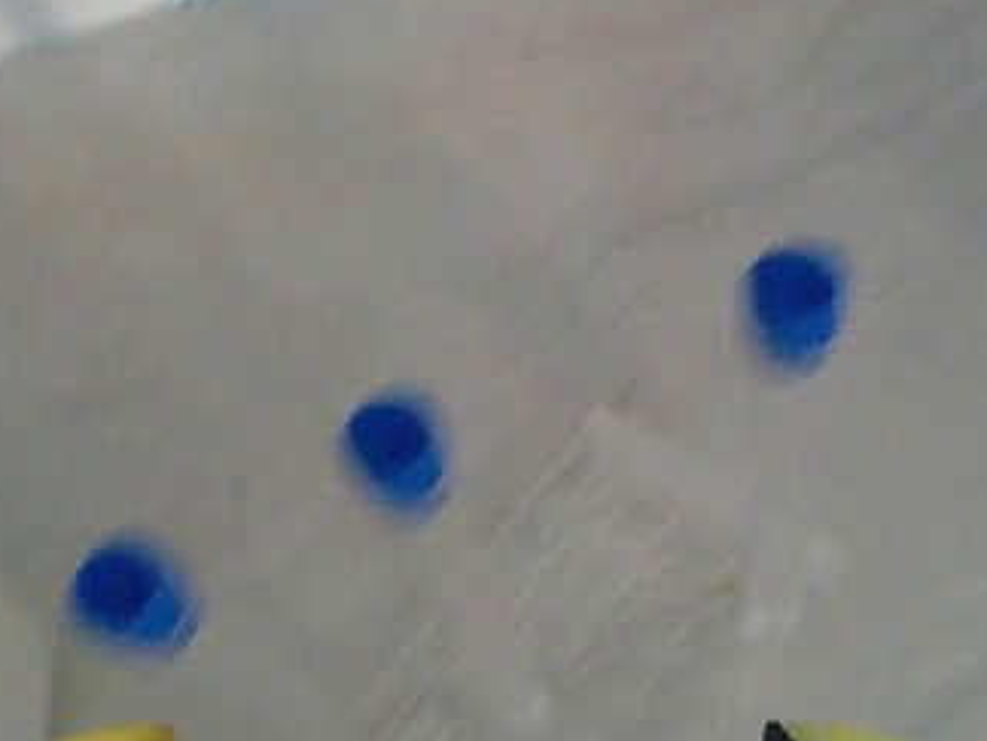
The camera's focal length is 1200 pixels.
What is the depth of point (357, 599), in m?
0.348
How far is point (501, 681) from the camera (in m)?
0.328
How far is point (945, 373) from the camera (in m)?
0.353
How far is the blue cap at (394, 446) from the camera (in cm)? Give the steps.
Physical size: about 1.9 cm
Edges: (394, 394), (394, 507)
Size in pixels = 507 - 394 = 113 px
Depth = focal length * physical size / size in pixels = 1200 * 1.9 / 113 = 20.2 cm
